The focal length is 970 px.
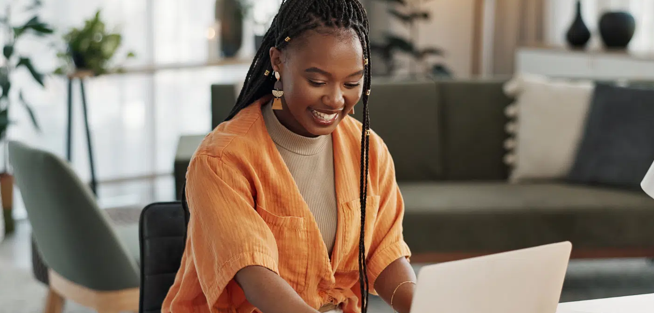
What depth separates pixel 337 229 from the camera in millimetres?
1510

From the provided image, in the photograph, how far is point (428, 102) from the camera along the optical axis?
3.60m

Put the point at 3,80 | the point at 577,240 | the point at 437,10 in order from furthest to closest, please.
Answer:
1. the point at 437,10
2. the point at 3,80
3. the point at 577,240

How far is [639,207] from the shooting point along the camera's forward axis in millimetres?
3233

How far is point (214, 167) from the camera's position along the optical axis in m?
1.42

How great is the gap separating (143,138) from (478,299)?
462 cm

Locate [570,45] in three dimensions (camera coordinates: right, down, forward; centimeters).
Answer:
(133, -61, 527)

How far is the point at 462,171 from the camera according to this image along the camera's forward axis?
3654 millimetres

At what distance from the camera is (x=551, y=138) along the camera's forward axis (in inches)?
140

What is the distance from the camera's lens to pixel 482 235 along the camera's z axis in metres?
3.19

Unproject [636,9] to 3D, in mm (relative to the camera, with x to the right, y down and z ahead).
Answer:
(1672, -799, 5208)

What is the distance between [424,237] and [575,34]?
2.46 meters

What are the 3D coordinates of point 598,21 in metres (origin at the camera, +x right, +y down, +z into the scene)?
(1.45, -0.72, 5.14)

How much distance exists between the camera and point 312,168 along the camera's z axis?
1.53 metres

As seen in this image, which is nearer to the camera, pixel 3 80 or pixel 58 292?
pixel 58 292

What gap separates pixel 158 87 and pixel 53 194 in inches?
131

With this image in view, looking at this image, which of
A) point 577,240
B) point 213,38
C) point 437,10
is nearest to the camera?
point 577,240

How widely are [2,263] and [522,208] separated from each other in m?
2.10

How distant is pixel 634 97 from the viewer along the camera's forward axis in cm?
345

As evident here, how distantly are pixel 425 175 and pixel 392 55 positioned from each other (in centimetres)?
242

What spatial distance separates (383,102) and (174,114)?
244 centimetres

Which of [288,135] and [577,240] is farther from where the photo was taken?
[577,240]
